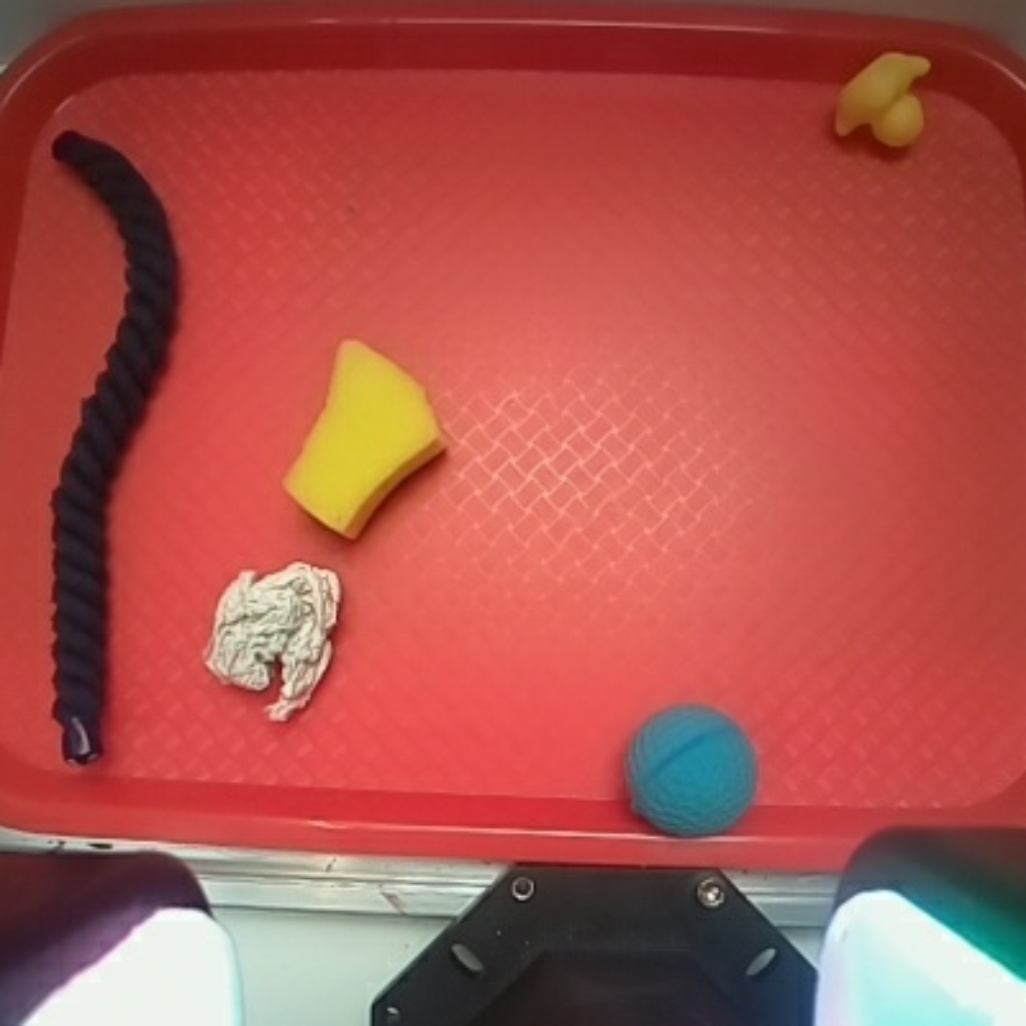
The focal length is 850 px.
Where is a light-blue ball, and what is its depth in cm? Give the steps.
Location: (693, 768)
Edge pixels: (627, 772), (755, 772)
Apparent span = 755 - 627 = 128 px
Actual span ≈ 4.4 cm
Distance = focal length × actual span / apparent span = 850 × 4.4 / 128 = 29.2 cm
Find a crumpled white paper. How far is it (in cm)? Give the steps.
Location: (278, 634)
Edge pixels: (260, 692), (290, 564)
Apparent span = √((290 - 260)² + (692 - 564)²) = 131 px
Actual span ≈ 4.7 cm
Distance = focal length × actual span / apparent span = 850 × 4.7 / 131 = 30.5 cm
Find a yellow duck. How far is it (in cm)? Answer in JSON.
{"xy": [886, 101], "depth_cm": 31.7}
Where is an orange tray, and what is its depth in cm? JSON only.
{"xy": [788, 491], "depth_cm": 31.8}
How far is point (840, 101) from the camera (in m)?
0.324
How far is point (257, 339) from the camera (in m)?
0.325
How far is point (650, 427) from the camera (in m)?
0.321
